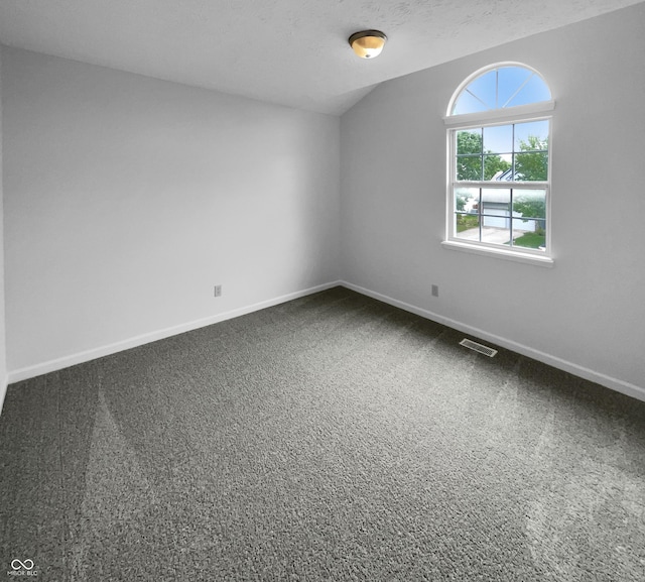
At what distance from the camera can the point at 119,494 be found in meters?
1.81

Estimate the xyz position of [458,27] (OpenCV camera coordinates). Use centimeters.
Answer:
(83, -161, 232)

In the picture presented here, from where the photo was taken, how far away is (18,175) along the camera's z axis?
105 inches

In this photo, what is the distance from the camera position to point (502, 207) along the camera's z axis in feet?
10.9

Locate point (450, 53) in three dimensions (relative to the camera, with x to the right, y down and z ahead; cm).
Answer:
(93, -172, 274)

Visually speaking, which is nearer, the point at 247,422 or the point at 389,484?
the point at 389,484

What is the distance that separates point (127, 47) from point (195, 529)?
2975 mm

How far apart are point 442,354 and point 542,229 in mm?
1297

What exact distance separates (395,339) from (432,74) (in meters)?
2.53

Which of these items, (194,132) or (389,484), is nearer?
(389,484)

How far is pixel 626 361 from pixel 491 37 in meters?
2.37

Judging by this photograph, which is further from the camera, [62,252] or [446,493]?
[62,252]

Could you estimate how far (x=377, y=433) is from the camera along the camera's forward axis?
2.27 metres

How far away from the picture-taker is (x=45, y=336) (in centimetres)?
293

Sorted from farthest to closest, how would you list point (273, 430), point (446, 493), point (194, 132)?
1. point (194, 132)
2. point (273, 430)
3. point (446, 493)

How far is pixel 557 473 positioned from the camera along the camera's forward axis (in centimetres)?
194

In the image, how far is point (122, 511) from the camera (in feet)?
5.60

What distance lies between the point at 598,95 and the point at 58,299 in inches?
164

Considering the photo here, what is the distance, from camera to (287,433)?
2.27 metres

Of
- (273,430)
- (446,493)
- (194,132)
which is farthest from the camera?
(194,132)

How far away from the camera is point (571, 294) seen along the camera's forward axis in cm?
287

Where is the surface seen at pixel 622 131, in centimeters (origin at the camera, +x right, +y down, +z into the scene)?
(195, -104, 246)

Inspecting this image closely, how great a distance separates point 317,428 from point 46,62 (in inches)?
125
